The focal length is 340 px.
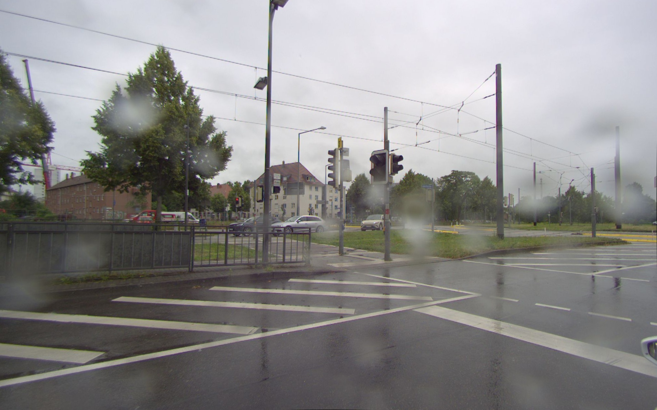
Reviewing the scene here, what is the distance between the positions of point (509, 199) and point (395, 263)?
31.8 meters

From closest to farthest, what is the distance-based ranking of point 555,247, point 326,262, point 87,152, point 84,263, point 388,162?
1. point 84,263
2. point 326,262
3. point 388,162
4. point 555,247
5. point 87,152

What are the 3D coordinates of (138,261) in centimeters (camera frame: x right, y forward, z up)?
(-378, 662, -102)

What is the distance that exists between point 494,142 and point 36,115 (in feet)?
98.1

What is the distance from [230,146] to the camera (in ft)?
95.0

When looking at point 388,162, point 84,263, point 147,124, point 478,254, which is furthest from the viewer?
point 147,124

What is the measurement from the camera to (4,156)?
2351 centimetres

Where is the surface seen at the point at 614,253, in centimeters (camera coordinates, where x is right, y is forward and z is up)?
(941, 1117, -148)

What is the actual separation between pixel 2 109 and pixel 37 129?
2095 mm

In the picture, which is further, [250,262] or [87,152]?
[87,152]

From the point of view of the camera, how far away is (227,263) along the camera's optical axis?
7737mm

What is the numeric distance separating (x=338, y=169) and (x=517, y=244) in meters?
7.09

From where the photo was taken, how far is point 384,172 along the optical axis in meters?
9.81

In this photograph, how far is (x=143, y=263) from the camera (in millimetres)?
6691

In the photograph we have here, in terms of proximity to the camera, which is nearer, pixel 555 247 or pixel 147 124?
pixel 555 247

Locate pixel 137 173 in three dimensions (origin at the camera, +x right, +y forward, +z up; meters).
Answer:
(-15.58, 27.04, 2.66)

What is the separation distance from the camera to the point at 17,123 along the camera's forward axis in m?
22.8

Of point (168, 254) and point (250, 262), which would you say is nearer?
point (168, 254)

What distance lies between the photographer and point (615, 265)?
8.92 meters

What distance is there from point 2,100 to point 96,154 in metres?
5.91

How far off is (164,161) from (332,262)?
24.9 metres

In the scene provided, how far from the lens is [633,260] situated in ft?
32.2

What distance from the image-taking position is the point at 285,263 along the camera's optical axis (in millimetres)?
8425
